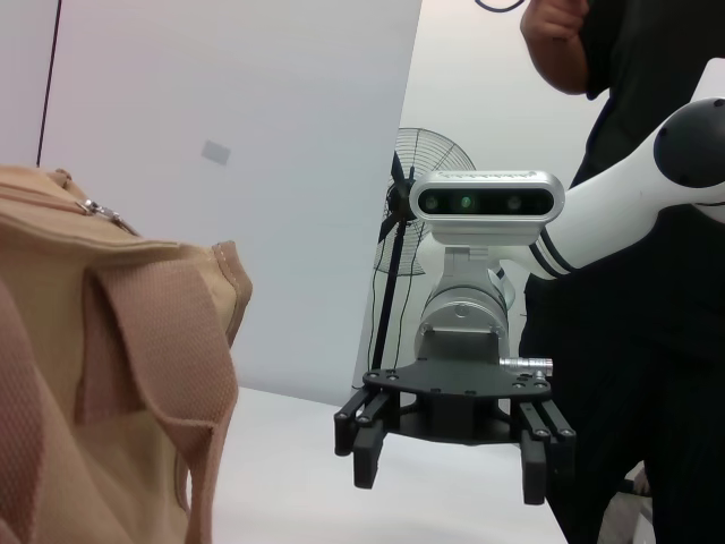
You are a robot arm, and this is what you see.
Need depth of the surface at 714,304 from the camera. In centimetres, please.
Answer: 76.4 centimetres
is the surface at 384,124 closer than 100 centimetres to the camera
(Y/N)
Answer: Y
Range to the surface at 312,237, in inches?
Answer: 31.3 inches
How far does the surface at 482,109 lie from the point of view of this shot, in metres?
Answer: 2.140 metres
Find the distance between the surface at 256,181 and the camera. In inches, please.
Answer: 31.0 inches
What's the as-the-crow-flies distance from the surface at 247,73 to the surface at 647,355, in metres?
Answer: 0.560 metres
